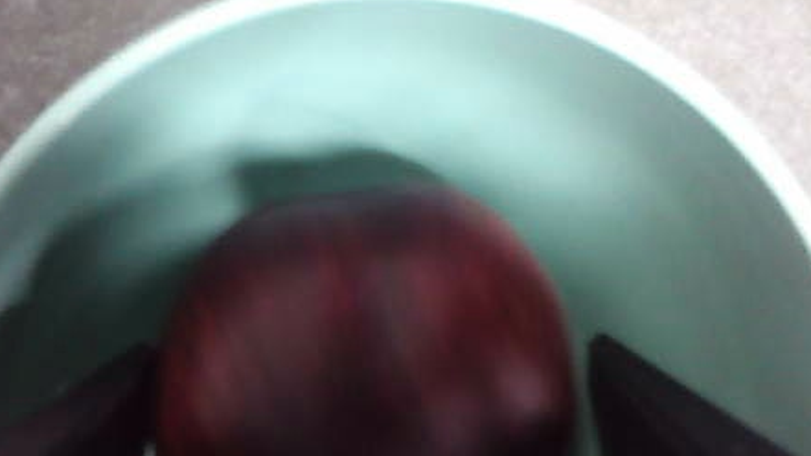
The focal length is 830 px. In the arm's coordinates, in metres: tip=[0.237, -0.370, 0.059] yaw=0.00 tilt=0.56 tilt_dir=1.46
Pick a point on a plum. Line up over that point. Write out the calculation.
Plum: pixel (366, 387)
Where the gripper would land: (383, 363)
Offset right in the image ≈ -0.004 m
Offset up in the image ≈ -0.001 m
Image right, in the arm's axes = (cos(yaw), sin(yaw)) = (cos(0.00), sin(0.00)) = (1.000, 0.000)
Image up, in the arm's axes = (-sin(yaw), cos(yaw)) = (0.000, 1.000)
Move = offset right * image right + offset up * image up = -0.004 * (1.000, 0.000) + (-0.001) * (0.000, 1.000) = (-0.004, -0.001) m
Target = tip + move = (0.237, -0.370) + (-0.004, -0.001) = (0.233, -0.371) m
Length of the move = sqrt((-0.004)^2 + (-0.001)^2) = 0.004 m
Lined up already (within 0.02 m)? 0.004 < 0.02, so yes
